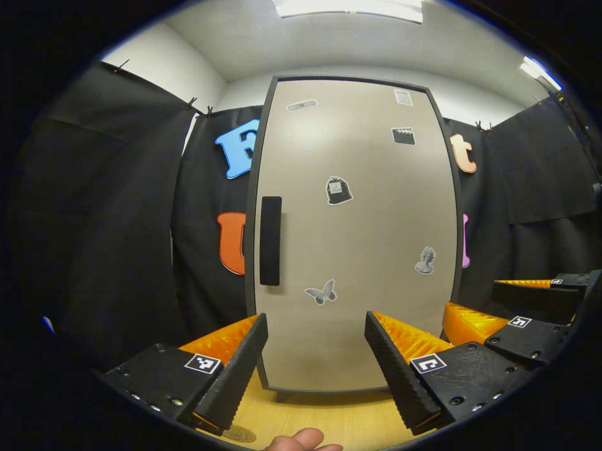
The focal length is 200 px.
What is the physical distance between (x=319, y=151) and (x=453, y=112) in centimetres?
123.9

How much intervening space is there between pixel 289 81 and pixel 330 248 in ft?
1.348

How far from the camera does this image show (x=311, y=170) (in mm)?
310

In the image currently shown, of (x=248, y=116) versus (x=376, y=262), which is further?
(x=248, y=116)

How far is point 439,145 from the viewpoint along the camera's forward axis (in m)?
0.287

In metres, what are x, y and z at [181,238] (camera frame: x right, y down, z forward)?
(-0.543, 0.063, 0.793)

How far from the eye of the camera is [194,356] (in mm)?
67

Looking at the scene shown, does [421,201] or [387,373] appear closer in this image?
[387,373]

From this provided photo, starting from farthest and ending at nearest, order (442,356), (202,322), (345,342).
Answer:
(202,322) > (345,342) > (442,356)

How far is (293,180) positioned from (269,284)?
0.613 ft

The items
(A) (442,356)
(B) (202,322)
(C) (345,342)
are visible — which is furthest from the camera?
(B) (202,322)

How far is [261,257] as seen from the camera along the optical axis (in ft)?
0.961

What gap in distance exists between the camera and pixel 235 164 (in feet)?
2.734

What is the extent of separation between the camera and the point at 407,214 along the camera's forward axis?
0.286 metres

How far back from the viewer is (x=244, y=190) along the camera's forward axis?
813mm

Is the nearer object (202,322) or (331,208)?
(331,208)

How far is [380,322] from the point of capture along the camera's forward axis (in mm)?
118

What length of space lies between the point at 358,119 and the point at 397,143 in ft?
0.291

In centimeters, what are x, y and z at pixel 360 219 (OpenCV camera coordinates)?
(9.0, -1.0, 29.5)

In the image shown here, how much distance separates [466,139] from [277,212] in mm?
1093

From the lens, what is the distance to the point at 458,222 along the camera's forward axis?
27.0 centimetres

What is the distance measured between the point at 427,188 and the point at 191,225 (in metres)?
0.873

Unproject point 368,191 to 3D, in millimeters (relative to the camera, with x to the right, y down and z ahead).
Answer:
(105, -60, 297)
